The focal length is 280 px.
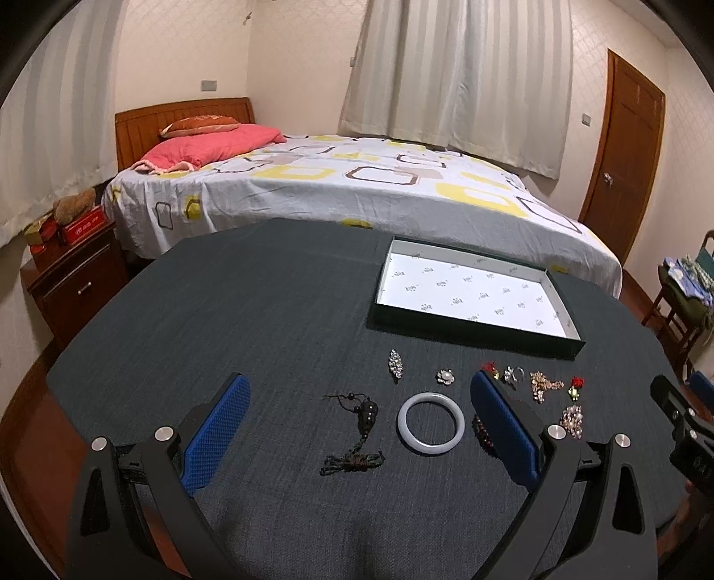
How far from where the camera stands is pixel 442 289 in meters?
0.436

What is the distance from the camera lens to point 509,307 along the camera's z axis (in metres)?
0.412

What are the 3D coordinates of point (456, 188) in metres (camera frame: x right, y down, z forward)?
(0.292, -0.337, 0.751)

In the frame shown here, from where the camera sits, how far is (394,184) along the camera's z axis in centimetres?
71.4

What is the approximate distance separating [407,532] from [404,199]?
65.8cm

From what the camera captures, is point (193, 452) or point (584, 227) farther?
point (584, 227)

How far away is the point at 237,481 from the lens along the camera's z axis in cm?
18.6

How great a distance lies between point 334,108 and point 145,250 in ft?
5.465

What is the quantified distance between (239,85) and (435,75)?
1.547 m

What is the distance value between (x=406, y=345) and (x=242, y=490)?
0.819 ft

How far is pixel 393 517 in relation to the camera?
0.573ft

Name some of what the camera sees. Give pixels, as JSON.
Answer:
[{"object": "bangle", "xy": [431, 423]}]

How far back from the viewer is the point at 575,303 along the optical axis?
1.509ft

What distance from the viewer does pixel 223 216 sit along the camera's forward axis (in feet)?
2.431

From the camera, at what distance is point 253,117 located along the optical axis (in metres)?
1.832

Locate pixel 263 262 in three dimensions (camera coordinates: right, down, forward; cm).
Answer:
(-17.7, -6.6, 47.8)

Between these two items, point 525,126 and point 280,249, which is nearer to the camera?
point 280,249

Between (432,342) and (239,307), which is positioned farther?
(239,307)
